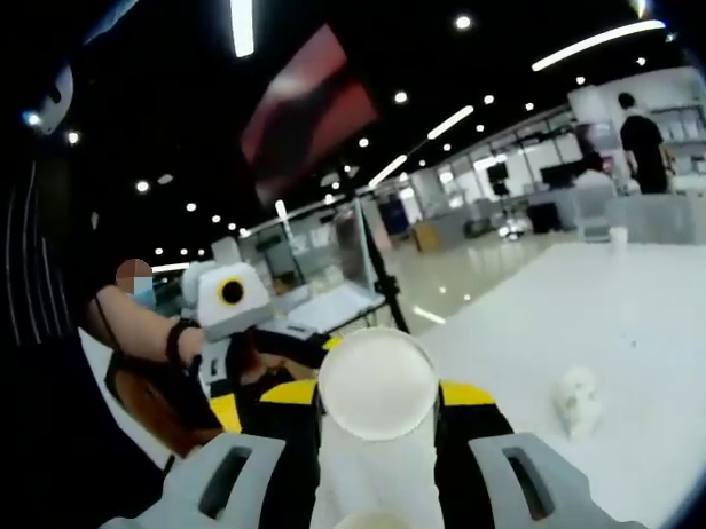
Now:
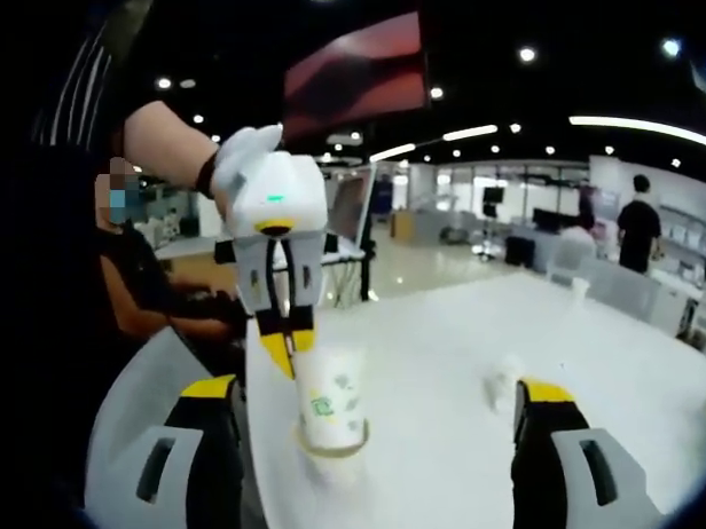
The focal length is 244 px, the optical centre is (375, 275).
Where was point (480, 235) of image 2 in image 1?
[501, 216]
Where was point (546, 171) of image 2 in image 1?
[535, 128]
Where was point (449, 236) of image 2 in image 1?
[473, 229]
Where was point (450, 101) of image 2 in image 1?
[414, 100]
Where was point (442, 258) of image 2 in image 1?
[475, 252]
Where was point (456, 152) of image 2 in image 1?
[446, 146]
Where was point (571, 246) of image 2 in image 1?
[590, 193]
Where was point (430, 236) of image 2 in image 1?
[455, 236]
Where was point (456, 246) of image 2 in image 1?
[483, 236]
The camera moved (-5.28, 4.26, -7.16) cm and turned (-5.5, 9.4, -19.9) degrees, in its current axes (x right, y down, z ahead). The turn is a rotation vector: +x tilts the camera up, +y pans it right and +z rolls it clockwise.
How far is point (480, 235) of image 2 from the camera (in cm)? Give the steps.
In image 1: (501, 216)
Lens distortion: too large to triangulate
Depth by eye ≈ 505.5 cm
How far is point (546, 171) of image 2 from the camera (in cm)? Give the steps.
In image 1: (535, 128)
Lens distortion: too large to triangulate
Depth by eye ≈ 416.5 cm
